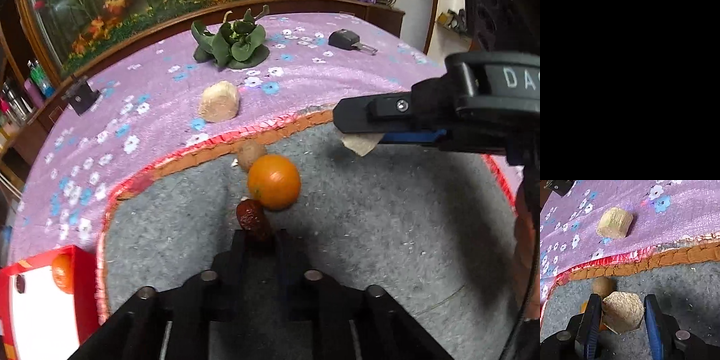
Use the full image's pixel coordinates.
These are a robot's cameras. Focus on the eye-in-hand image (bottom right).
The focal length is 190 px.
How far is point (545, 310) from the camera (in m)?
0.270
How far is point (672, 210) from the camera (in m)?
0.199
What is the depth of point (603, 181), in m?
0.373
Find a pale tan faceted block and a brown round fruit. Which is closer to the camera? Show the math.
Pale tan faceted block: pixel (623, 311), depth ≈ 10.9 cm
Brown round fruit: pixel (602, 285), depth ≈ 18.9 cm
Compare the depths: 10.9 < 18.9
Answer: pale tan faceted block
